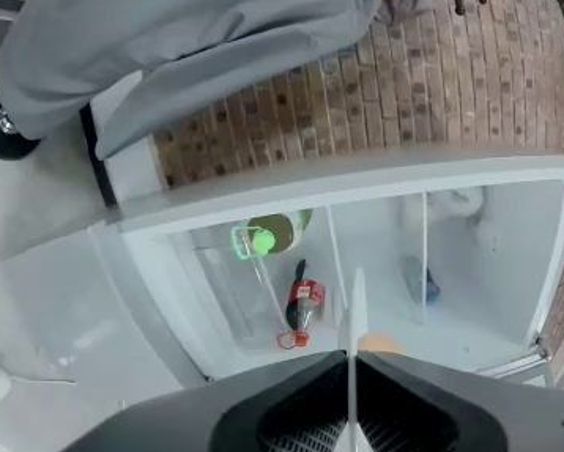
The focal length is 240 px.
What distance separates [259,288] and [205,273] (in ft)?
0.44

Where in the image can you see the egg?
(380, 342)

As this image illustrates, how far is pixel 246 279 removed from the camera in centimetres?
59.7

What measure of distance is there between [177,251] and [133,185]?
0.59m

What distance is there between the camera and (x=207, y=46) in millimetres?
362

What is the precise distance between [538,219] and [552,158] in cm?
14.0

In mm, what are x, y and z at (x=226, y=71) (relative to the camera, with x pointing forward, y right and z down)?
(378, -105, -257)

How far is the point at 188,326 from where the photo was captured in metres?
0.49

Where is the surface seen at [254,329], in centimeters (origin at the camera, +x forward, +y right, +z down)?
(62.0, -8.2, 27.4)

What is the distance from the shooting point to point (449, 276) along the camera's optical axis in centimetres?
64.6

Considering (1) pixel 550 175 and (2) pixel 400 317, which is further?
(2) pixel 400 317

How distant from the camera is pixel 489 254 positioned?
464 millimetres

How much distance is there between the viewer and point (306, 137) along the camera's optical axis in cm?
82.0

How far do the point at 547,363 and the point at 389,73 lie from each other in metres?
0.96

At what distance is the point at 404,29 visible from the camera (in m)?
0.61

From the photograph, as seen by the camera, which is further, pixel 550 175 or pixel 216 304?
pixel 216 304

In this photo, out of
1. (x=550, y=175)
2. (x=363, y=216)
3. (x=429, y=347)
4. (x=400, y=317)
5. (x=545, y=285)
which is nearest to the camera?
(x=550, y=175)

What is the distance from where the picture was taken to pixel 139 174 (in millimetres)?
929
